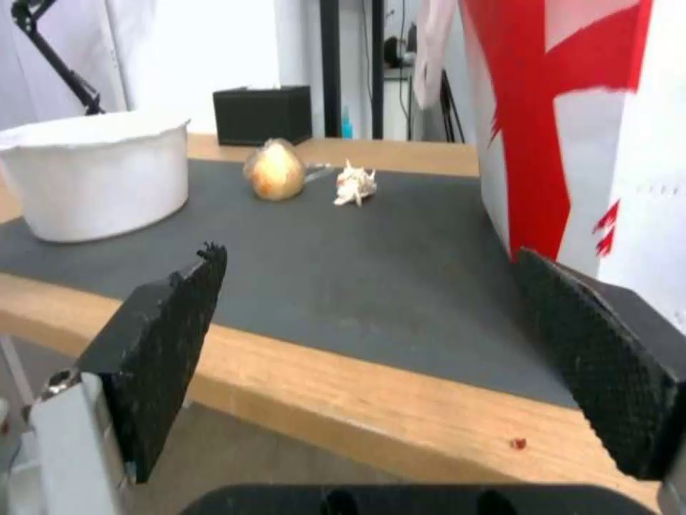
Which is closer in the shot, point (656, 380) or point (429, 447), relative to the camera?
point (656, 380)

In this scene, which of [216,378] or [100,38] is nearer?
[216,378]

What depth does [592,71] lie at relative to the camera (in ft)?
0.617

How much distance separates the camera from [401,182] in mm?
567

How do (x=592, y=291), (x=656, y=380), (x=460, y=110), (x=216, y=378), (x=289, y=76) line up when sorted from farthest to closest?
(x=460, y=110) → (x=289, y=76) → (x=216, y=378) → (x=592, y=291) → (x=656, y=380)

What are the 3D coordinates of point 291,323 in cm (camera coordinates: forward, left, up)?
(29.5, 4.5, -4.3)

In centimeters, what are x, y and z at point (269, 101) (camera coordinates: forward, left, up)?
(78.3, 16.8, 25.7)

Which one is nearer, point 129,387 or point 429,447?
point 129,387

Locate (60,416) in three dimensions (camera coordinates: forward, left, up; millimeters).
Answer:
(63, 51, -22)

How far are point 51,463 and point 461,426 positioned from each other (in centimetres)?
20.4

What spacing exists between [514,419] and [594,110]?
14.1 cm

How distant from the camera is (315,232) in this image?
43.1 cm

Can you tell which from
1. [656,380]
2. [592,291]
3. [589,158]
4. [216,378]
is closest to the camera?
[656,380]

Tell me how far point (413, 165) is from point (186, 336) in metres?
0.591

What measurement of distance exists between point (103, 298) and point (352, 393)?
0.265m

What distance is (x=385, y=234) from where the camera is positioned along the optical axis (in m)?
0.418

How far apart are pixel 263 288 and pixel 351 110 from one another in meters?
1.128

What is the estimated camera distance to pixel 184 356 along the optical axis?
3.75 inches

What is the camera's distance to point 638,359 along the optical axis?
2.93 inches

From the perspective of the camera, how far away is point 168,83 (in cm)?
101.4

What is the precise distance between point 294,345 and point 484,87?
21.0cm

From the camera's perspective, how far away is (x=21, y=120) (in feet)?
3.652

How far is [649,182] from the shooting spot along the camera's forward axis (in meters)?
0.185
